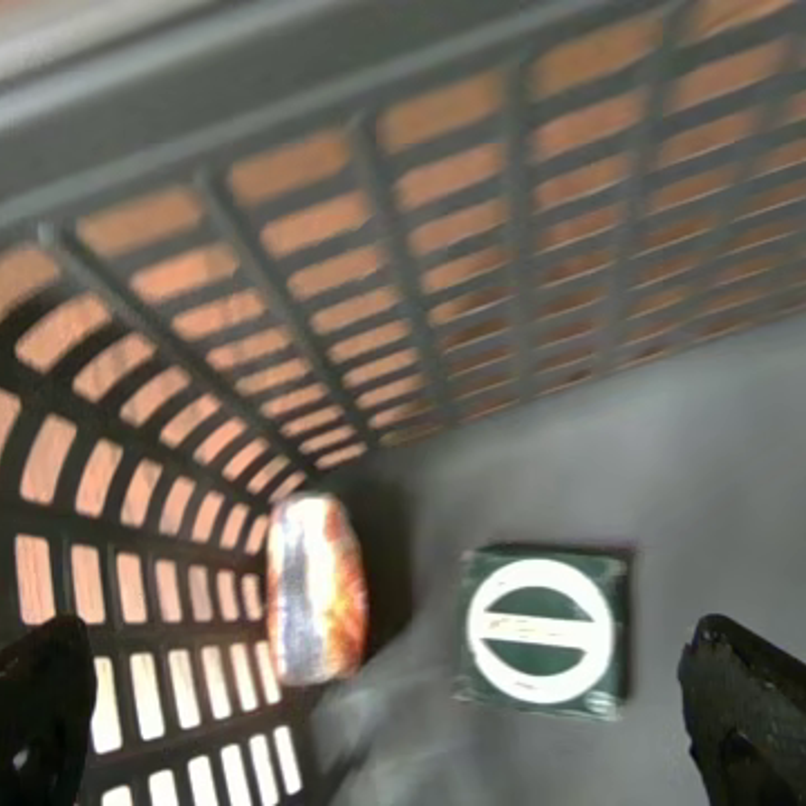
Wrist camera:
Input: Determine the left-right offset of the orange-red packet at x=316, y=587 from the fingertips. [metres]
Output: Maybe 0.026 m to the left.
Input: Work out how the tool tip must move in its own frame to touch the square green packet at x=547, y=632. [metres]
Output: Shift 0.068 m to the right, 0.141 m down and 0.154 m forward.
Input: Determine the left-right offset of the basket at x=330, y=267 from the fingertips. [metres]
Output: Maybe 0.014 m to the left.
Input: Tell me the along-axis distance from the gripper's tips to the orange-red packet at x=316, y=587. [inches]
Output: The orange-red packet at x=316, y=587: 6.3 in.
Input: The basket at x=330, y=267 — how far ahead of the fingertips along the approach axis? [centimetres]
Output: 13.0 cm more.
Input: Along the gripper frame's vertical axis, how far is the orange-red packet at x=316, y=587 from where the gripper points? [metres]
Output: In gripper coordinates, the vertical correction needed to align with the orange-red packet at x=316, y=587 is 0.123 m down.
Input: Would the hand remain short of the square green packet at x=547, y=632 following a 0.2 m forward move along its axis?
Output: Nope.
